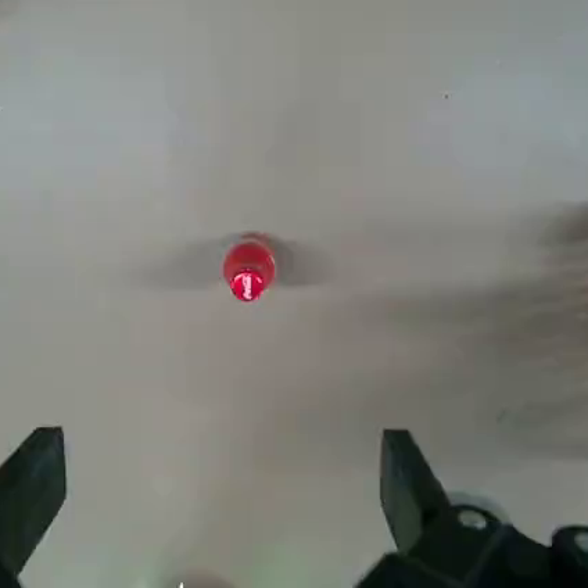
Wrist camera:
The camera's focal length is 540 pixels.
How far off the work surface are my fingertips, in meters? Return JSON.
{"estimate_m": 0.49}

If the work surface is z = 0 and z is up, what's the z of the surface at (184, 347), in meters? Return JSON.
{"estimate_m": 0.00}

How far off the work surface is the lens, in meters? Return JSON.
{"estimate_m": 0.63}

